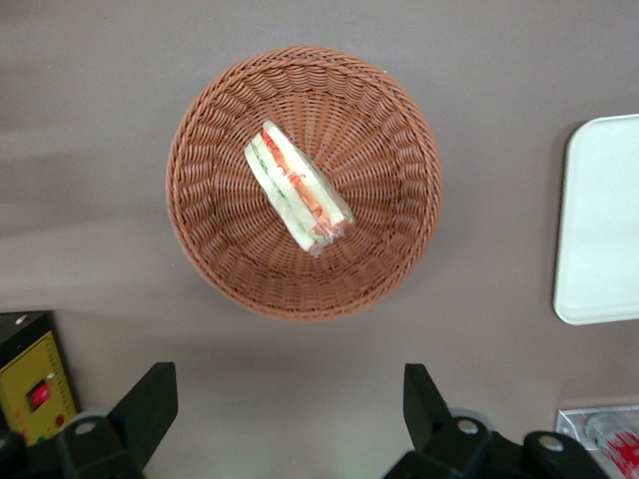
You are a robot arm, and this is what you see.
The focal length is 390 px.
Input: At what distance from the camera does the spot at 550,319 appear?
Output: 52.7 cm
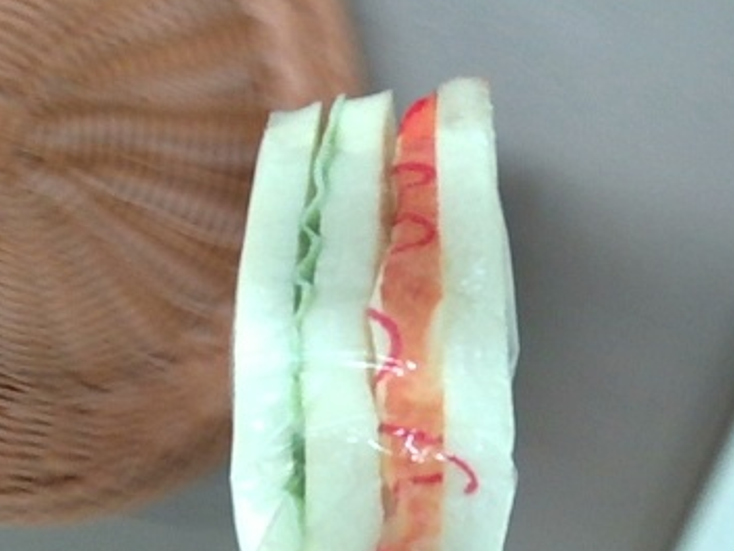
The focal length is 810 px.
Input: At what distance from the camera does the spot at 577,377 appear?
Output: 32.1 cm
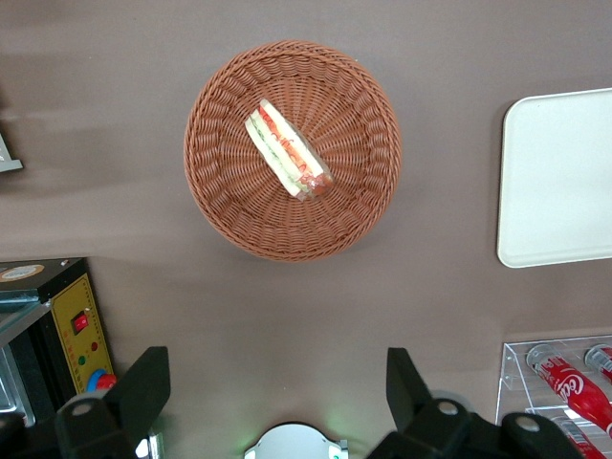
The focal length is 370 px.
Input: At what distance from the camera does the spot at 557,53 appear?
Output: 51.7 cm
